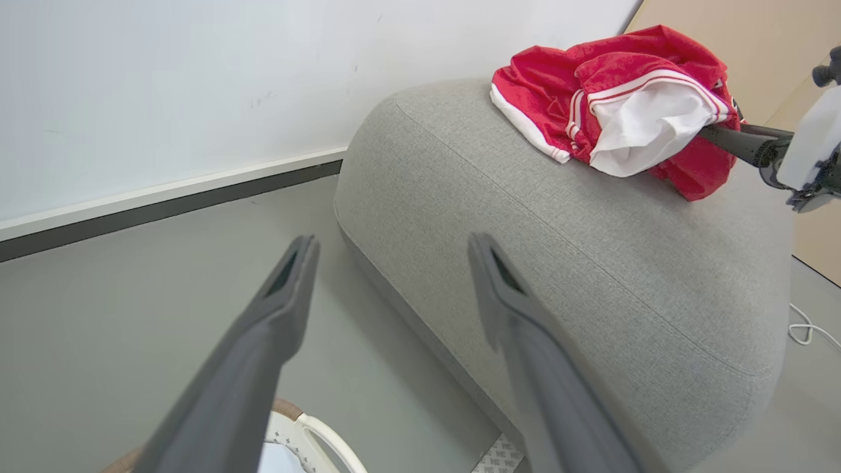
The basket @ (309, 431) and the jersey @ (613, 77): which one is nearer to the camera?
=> basket
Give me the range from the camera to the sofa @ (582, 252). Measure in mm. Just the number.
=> 363
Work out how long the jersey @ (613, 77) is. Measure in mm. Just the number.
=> 269
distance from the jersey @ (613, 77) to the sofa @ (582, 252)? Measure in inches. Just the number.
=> 8.2
